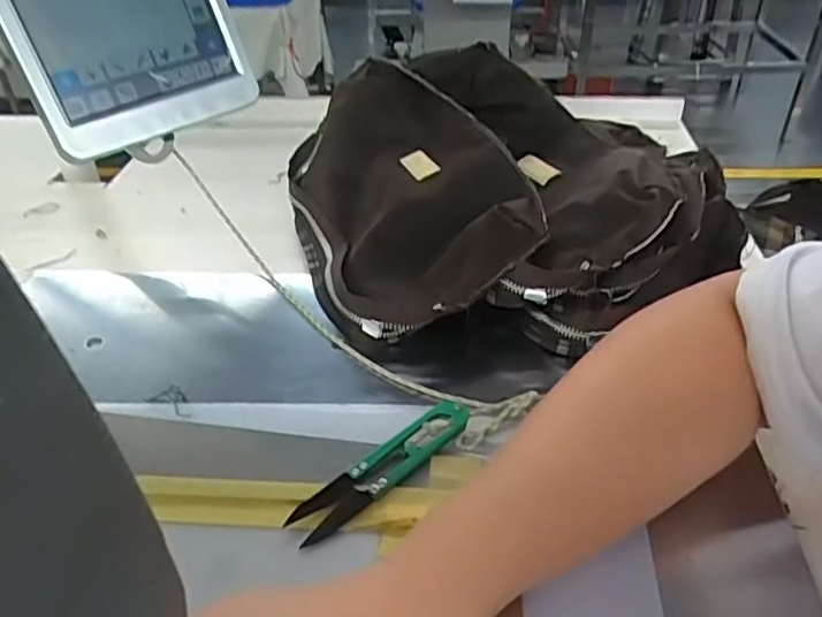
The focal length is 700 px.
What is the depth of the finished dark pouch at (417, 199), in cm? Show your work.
Edges: (336, 85), (516, 265)
Real size ~ 17.6 cm
Size in pixels = sqrt((516 - 336)**2 + (265 - 85)**2) = 255 px
Distance from the camera = focal length * real size / size in pixels = 700 * 17.6 / 255 = 48.3 cm
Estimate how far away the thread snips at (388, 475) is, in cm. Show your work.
Edges: (303, 541), (470, 417)
Real size ~ 10.2 cm
Size in pixels = sqrt((470 - 303)**2 + (541 - 417)**2) = 208 px
Distance from the camera = focal length * real size / size in pixels = 700 * 10.2 / 208 = 34.3 cm
